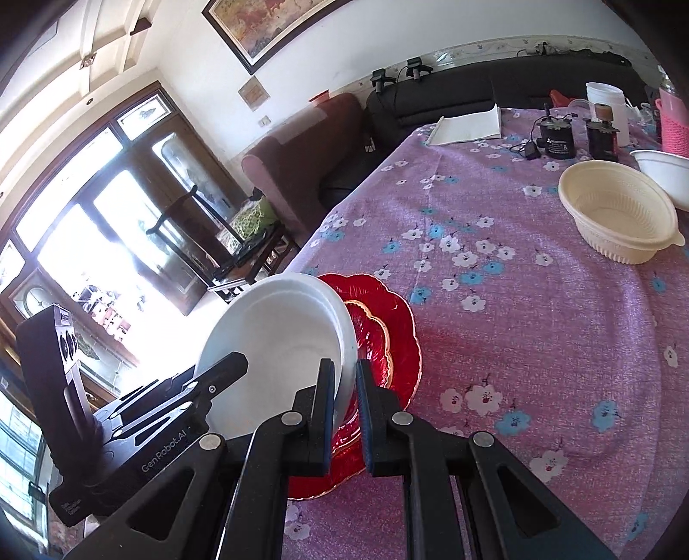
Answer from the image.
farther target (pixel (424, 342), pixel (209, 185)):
pixel (209, 185)
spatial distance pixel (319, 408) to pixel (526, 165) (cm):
43.2
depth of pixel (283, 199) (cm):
131.1
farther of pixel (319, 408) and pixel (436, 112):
pixel (436, 112)
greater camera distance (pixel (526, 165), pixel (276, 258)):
pixel (276, 258)
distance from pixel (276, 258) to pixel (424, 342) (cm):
130.2
